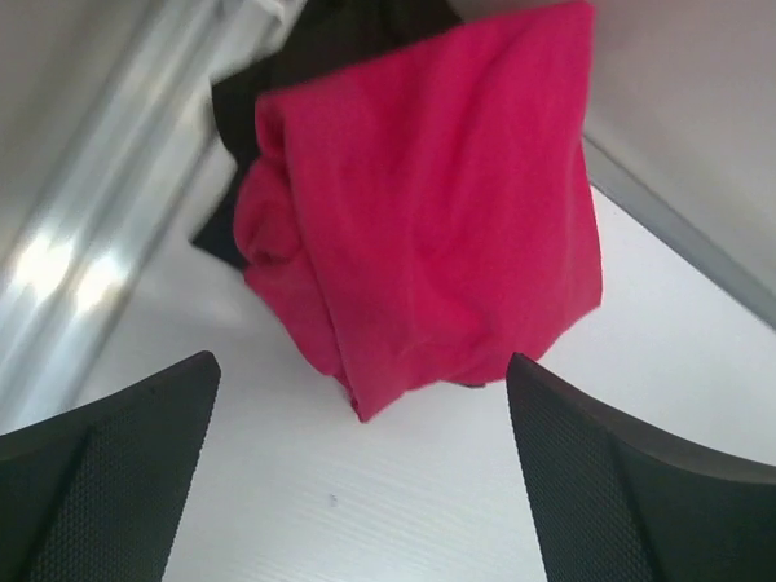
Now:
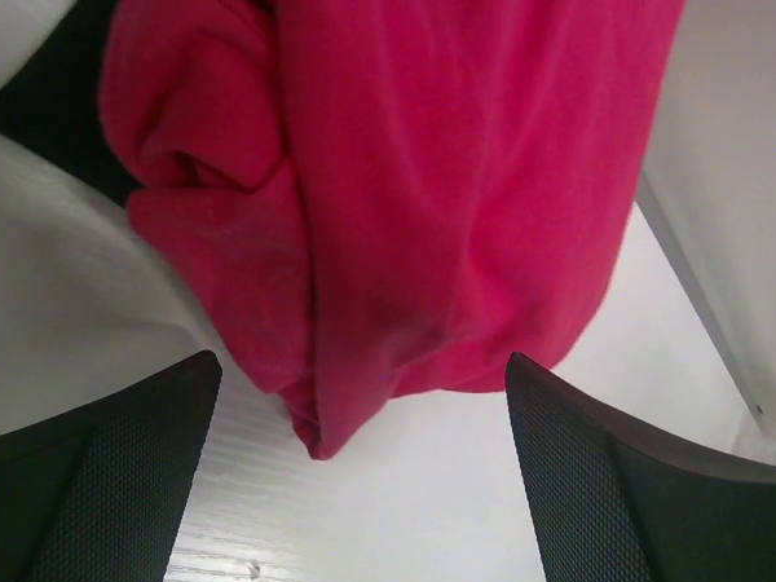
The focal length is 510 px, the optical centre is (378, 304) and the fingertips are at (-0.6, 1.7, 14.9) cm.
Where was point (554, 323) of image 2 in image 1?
[503, 327]
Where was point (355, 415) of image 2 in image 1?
[380, 392]
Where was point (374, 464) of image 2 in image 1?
[414, 437]
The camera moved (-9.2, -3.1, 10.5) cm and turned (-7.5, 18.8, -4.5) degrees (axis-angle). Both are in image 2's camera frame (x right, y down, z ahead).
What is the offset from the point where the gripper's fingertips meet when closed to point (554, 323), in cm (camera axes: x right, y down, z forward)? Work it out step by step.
Same point in image 1: (503, 327)
Lens distortion: small
Corrected for the turn = (503, 327) rotated by (7.5, -18.8, 4.5) degrees = (334, 263)
Parallax in x = 334 − 554 = -220 px
Pixels from centre = 334 − 378 = -44 px
Depth = (focal length × move right − pixels from centre × move ahead) ÷ parallax = (510 × (-9.2) − (-44) × 10.5) ÷ (-220) = (-4692 − (-462)) ÷ (-220) = -4230 ÷ (-220) = 19.2 cm
Right of the camera = (x − centre x) × depth ÷ focal length = (554 − 378) × 19.2 ÷ 510 = 6.6 cm
Down from the camera = (y − centre y) × depth ÷ focal length = (323 − 304) × 19.2 ÷ 510 = 0.7 cm
From the fingertips = (right, down, depth) − fingertips = (6.6, 0.7, 19.2) − (-0.6, 1.7, 14.9) = (7.2, -1.0, 4.3) cm
Between the fingers? no
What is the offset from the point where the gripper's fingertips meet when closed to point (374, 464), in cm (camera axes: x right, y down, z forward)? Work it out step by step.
Same point in image 1: (414, 437)
Lens distortion: small
Corrected for the turn = (414, 437) rotated by (7.5, -18.8, 4.5) degrees = (237, 366)
Parallax in x = 237 − 374 = -137 px
Pixels from centre = 237 − 378 = -141 px
Depth = (focal length × move right − pixels from centre × move ahead) ÷ parallax = (510 × (-9.2) − (-141) × 10.5) ÷ (-137) = (-4692 − (-1480.5)) ÷ (-137) = -3211.5 ÷ (-137) = 23.4 cm
Right of the camera = (x − centre x) × depth ÷ focal length = (374 − 378) × 23.4 ÷ 510 = -0.2 cm
Down from the camera = (y − centre y) × depth ÷ focal length = (464 − 304) × 23.4 ÷ 510 = 7.3 cm
From the fingertips = (right, down, depth) − fingertips = (-0.2, 7.3, 23.4) − (-0.6, 1.7, 14.9) = (0.4, 5.6, 8.5) cm
Between the fingers? no
